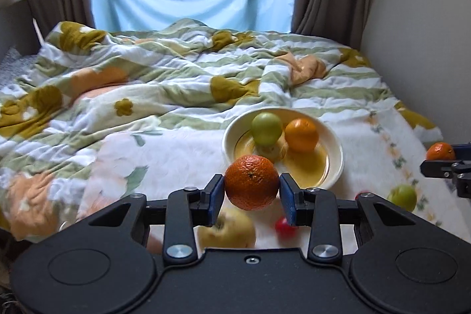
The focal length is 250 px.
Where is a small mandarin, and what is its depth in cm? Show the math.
Location: (251, 181)
Opposite edges: (249, 154), (254, 210)
Size in the image = √((254 - 249)² + (210 - 154)²) = 56 px
Real size ≈ 3.3 cm
Distance from the camera = focal length · real size / size in the image = 250 · 3.3 / 56 = 14.7 cm
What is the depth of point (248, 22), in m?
1.479
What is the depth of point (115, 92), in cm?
72.5
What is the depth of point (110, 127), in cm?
66.2
